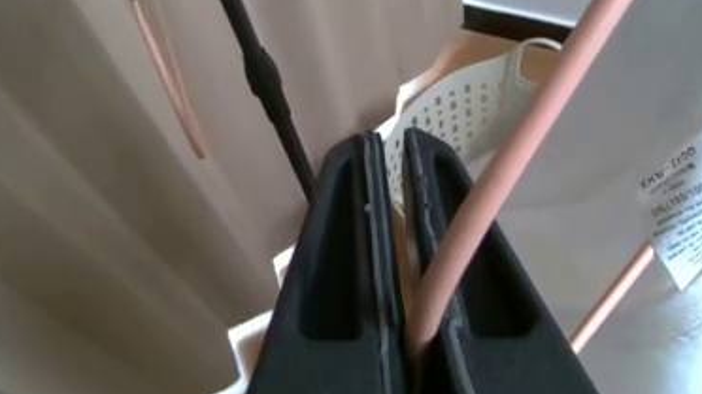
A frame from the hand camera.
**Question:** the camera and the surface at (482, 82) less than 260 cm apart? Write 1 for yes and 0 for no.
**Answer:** 1

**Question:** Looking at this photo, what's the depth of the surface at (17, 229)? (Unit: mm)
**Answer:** approx. 758 mm

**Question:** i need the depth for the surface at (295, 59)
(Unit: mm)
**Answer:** approx. 1103 mm

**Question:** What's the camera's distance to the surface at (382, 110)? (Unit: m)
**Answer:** approx. 1.465 m

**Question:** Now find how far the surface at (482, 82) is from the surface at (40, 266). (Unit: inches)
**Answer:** approx. 33.4 in

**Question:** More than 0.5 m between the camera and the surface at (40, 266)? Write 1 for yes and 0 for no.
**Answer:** 1

